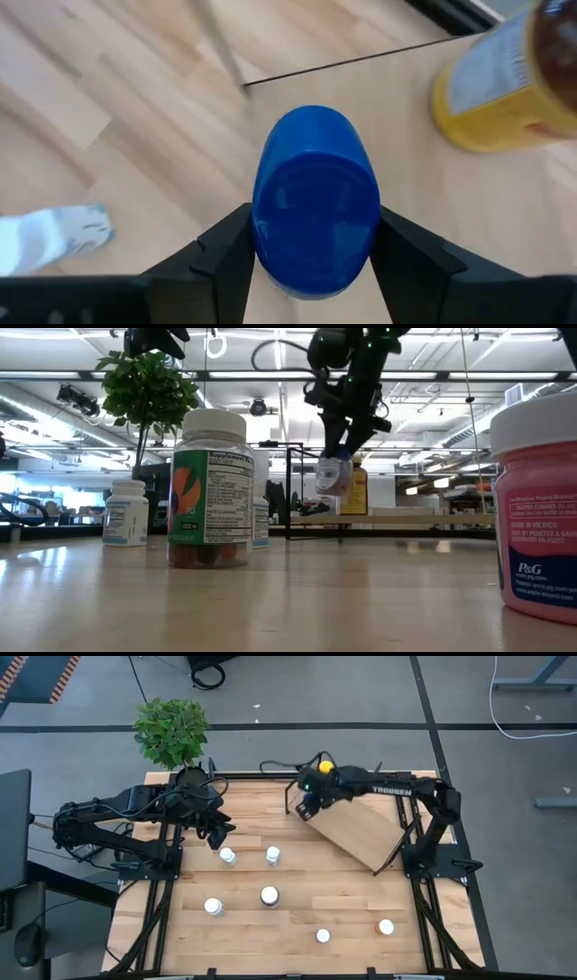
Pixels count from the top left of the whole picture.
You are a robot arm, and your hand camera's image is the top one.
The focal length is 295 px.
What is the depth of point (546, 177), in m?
0.205
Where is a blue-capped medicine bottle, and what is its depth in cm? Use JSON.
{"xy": [315, 192], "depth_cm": 8.5}
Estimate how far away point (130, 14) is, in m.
0.276
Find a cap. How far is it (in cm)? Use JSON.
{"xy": [315, 162], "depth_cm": 8.2}
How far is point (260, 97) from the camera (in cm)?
21.9
